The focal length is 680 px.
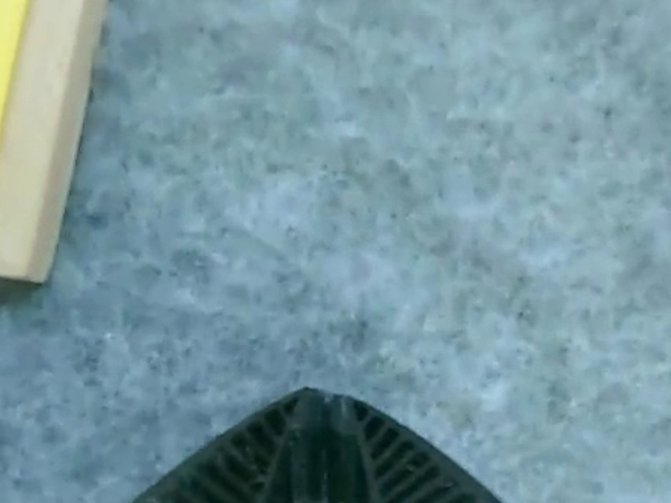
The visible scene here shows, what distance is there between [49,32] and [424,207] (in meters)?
0.072

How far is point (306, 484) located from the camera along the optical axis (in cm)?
10.9

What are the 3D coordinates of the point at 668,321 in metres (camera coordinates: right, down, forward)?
(0.059, 0.013, 0.119)

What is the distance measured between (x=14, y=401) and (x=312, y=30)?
0.085m

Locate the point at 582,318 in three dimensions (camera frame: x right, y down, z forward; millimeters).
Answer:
(44, 12, 120)

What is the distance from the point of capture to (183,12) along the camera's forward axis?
0.130 metres

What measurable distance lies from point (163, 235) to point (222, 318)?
1.9cm

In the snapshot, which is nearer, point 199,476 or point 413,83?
point 199,476

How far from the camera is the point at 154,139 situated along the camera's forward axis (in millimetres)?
127

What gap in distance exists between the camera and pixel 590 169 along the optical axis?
0.123m

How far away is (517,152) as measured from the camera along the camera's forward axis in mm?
124

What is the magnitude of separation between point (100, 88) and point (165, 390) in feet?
0.186

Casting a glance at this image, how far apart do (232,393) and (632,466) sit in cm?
7.1

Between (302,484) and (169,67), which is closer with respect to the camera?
(302,484)

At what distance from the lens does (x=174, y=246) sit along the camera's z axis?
0.124 metres

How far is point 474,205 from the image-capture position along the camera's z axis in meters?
0.123

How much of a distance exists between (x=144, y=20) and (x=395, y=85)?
0.048 meters

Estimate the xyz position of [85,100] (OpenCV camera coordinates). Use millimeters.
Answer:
(-45, -27, 125)

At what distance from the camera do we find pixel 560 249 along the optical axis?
0.398 feet

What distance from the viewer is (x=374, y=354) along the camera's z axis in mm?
120
